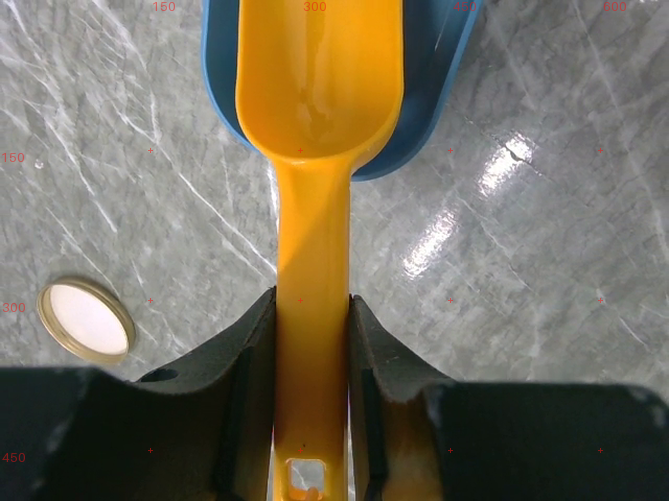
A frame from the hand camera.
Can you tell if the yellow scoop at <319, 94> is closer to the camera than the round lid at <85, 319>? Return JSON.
{"result": true}
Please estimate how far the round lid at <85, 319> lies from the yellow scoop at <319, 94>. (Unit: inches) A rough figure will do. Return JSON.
{"result_in": 12}
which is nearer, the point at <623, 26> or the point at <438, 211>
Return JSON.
{"result": "point at <623, 26>"}
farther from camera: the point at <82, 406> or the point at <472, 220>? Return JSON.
{"result": "point at <472, 220>"}
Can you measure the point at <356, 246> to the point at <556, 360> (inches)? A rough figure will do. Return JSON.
{"result_in": 6}
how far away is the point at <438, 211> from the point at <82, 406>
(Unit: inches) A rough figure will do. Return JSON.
{"result_in": 8}
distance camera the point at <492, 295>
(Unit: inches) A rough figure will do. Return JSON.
{"result_in": 9}
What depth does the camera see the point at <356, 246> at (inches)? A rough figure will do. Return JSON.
{"result_in": 10}
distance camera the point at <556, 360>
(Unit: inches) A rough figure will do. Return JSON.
{"result_in": 10}
